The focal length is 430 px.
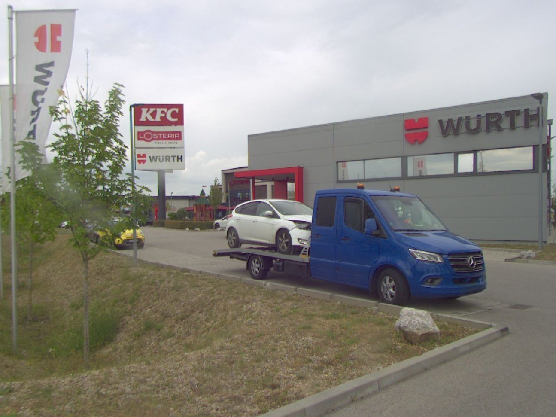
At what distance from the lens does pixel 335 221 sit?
30.3 feet

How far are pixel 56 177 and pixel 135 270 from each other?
8.27 meters

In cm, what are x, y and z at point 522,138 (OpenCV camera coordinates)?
(1118, -306, 2064)

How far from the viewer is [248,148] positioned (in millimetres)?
28640

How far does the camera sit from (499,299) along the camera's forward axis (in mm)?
8780

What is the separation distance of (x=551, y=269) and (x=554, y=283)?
211 centimetres

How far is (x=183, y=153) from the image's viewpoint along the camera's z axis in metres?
69.2

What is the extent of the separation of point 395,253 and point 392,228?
460mm

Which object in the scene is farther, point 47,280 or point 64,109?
point 47,280

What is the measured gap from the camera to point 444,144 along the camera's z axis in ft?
73.4

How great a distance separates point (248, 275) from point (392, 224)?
515cm

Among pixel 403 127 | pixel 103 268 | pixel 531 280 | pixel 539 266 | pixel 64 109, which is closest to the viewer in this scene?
pixel 64 109

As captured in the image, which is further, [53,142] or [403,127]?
[403,127]

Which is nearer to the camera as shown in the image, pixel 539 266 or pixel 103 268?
pixel 539 266

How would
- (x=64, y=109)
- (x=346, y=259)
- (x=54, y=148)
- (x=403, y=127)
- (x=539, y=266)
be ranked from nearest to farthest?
(x=54, y=148)
(x=64, y=109)
(x=346, y=259)
(x=539, y=266)
(x=403, y=127)

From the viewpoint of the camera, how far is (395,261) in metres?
7.93

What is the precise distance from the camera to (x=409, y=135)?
75.7 feet

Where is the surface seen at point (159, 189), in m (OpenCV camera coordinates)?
(-19.83, -3.12, 69.82)

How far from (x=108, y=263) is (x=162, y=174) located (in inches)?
2176

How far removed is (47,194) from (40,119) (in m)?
3.16

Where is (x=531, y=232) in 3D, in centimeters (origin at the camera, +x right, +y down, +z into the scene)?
(1149, 105, 2046)

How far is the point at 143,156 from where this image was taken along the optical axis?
6809 cm

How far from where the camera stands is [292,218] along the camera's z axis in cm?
1086
